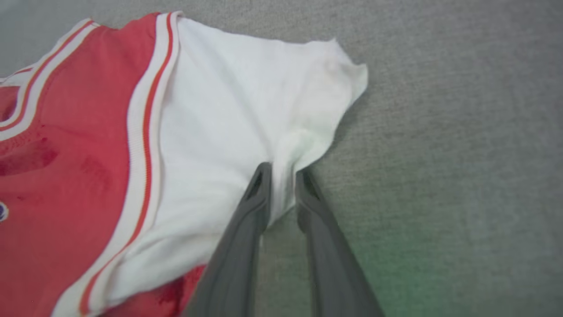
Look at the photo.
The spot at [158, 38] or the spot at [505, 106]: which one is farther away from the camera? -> The spot at [158, 38]
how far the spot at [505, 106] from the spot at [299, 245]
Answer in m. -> 0.105 metres
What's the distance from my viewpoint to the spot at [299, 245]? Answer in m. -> 0.096 metres
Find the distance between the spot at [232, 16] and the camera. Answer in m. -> 0.125 metres
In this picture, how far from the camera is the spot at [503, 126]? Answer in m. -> 0.083 metres
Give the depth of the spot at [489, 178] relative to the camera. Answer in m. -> 0.082 metres
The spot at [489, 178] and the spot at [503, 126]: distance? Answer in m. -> 0.022 metres
